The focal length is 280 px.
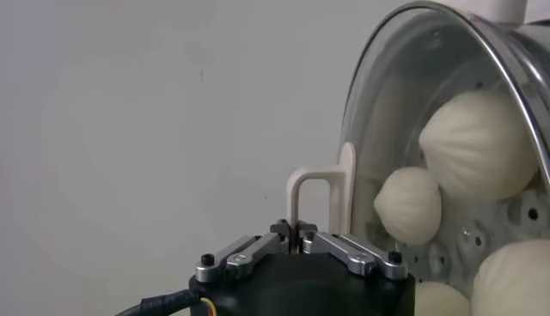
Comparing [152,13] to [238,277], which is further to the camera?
[152,13]

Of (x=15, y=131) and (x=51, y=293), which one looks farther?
(x=51, y=293)

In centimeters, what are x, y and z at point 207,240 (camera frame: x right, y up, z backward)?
(-14.2, -16.0, -57.0)

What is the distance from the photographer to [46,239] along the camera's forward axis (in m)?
0.581

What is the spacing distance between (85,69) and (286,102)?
0.387 m

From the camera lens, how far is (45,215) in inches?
22.59

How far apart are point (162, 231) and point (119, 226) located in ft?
0.301

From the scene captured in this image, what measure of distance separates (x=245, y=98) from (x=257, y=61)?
70 millimetres

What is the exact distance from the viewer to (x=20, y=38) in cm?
52.4

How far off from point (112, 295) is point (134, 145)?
1.073 ft

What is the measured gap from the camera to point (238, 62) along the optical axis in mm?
515

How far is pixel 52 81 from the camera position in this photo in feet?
1.754

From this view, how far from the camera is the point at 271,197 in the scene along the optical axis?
55.4cm

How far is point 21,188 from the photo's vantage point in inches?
22.32

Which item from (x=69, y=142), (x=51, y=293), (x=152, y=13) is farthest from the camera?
(x=51, y=293)

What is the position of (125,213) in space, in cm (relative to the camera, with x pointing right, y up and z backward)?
(-30.8, -10.7, -56.9)

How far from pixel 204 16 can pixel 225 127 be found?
0.201 metres

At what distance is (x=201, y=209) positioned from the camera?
0.562 metres

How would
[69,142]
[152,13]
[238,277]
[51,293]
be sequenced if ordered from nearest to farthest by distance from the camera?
[238,277] < [152,13] < [69,142] < [51,293]

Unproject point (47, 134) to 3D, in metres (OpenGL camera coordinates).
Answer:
(-0.453, 0.052, -0.550)

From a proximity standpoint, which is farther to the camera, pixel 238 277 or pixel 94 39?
pixel 94 39

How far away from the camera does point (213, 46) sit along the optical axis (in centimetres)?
51.3

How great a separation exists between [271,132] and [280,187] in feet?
0.354
